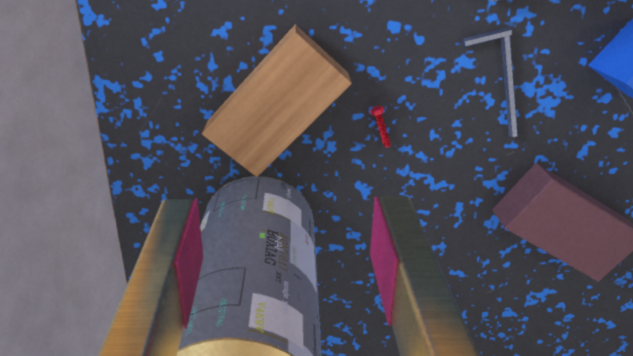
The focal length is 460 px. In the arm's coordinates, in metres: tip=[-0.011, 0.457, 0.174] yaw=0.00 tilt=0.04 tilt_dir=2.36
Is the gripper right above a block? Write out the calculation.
Block: pixel (277, 101)
Going straight down, the gripper lands at: (290, 104)
Gap right in the picture ≈ -0.007 m
Gap up in the picture ≈ 0.002 m
Picture right, in the arm's axes = (cos(yaw), sin(yaw)) = (cos(0.00), sin(0.00)) = (1.000, 0.000)
Picture up, in the arm's axes = (-sin(yaw), cos(yaw)) = (0.000, 1.000)
Move = gap right × picture right + gap up × picture up = -0.007 × (1.000, 0.000) + 0.002 × (0.000, 1.000) = (-0.007, 0.002) m
Goal = tip + move = (-0.011, 0.457) + (-0.007, 0.002) = (-0.018, 0.459) m
Distance to move = √((-0.007)² + 0.002²) = 0.007 m
Lined up (within 0.02 m)? 0.007 < 0.02, so yes
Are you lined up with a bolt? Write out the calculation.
Bolt: pixel (380, 124)
Going straight down, the gripper lands at: (290, 104)
Gap right in the picture ≈ 0.049 m
Gap up in the picture ≈ -0.017 m
Picture right, in the arm's axes = (cos(yaw), sin(yaw)) = (cos(0.00), sin(0.00)) = (1.000, 0.000)
Picture up, in the arm's axes = (-sin(yaw), cos(yaw)) = (0.000, 1.000)
Move = gap right × picture right + gap up × picture up = 0.049 × (1.000, 0.000) + (-0.017) × (0.000, 1.000) = (0.049, -0.017) m
Goal = tip + move = (-0.011, 0.457) + (0.049, -0.017) = (0.038, 0.440) m
Distance to move = √(0.049² + (-0.017)²) = 0.052 m
Lined up (within 0.02 m)? 0.052 ≥ 0.02, so no
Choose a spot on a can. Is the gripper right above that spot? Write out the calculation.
Can: pixel (256, 274)
Going straight down, the gripper lands at: (290, 104)
Gap right in the picture ≈ -0.014 m
Gap up in the picture ≈ -0.050 m
Picture right, in the arm's axes = (cos(yaw), sin(yaw)) = (cos(0.00), sin(0.00)) = (1.000, 0.000)
Picture up, in the arm's axes = (-sin(yaw), cos(yaw)) = (0.000, 1.000)
Move = gap right × picture right + gap up × picture up = -0.014 × (1.000, 0.000) + (-0.050) × (0.000, 1.000) = (-0.014, -0.050) m
Goal = tip + move = (-0.011, 0.457) + (-0.014, -0.050) = (-0.025, 0.407) m
Distance to move = √((-0.014)² + (-0.050)²) = 0.052 m
Lined up (within 0.02 m)? 0.052 ≥ 0.02, so no
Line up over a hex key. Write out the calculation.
Hex key: pixel (507, 70)
Going straight down, the gripper lands at: (290, 104)
Gap right in the picture ≈ 0.112 m
Gap up in the picture ≈ 0.013 m
Picture right, in the arm's axes = (cos(yaw), sin(yaw)) = (cos(0.00), sin(0.00)) = (1.000, 0.000)
Picture up, in the arm's axes = (-sin(yaw), cos(yaw)) = (0.000, 1.000)
Move = gap right × picture right + gap up × picture up = 0.112 × (1.000, 0.000) + 0.013 × (0.000, 1.000) = (0.112, 0.013) m
Goal = tip + move = (-0.011, 0.457) + (0.112, 0.013) = (0.101, 0.470) m
Distance to move = √(0.112² + 0.013²) = 0.113 m
Lined up before the move (within 0.02 m)? 0.113 ≥ 0.02, so no
